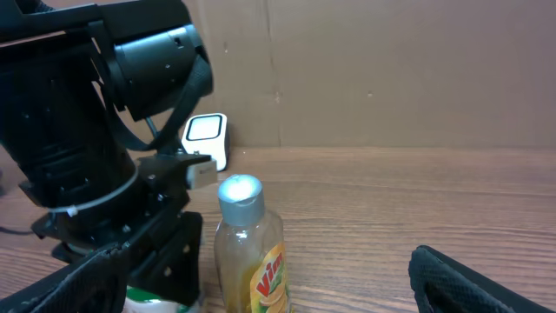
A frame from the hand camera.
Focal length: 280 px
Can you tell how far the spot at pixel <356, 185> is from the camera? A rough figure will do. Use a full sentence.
The distance from the camera to the spot at pixel <356, 185> is 473 mm.
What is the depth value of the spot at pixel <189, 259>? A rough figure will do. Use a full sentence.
The camera is separated from the spot at pixel <189, 259> by 225 mm.
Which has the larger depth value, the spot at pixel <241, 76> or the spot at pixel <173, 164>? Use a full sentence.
Between the spot at pixel <241, 76> and the spot at pixel <173, 164>, the one lying at greater depth is the spot at pixel <241, 76>.
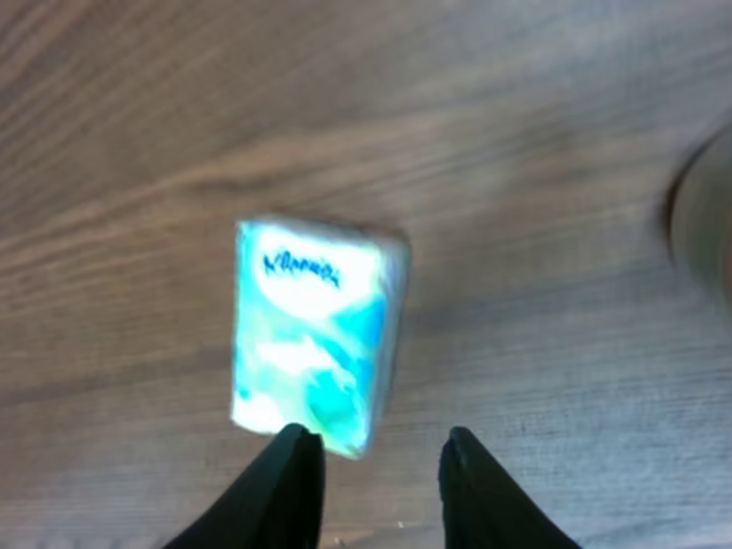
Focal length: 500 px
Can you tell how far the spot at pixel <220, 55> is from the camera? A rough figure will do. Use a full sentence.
The distance from the camera to the spot at pixel <220, 55> is 174 mm.
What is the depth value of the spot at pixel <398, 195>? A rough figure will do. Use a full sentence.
The camera is separated from the spot at pixel <398, 195> by 167 mm.
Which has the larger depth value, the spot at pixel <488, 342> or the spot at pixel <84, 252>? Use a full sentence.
Between the spot at pixel <488, 342> and the spot at pixel <84, 252>, the one lying at greater depth is the spot at pixel <84, 252>.
